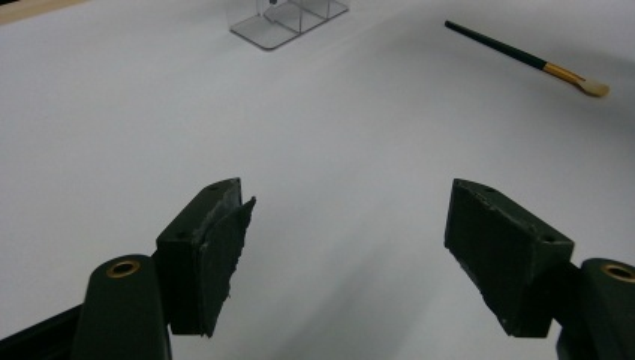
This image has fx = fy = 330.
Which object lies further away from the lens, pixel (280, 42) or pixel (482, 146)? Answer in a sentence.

It's pixel (280, 42).

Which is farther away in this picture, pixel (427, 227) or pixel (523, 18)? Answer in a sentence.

My answer is pixel (523, 18).

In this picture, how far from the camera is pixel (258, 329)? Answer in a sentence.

It's roughly 15.4 cm from the lens.

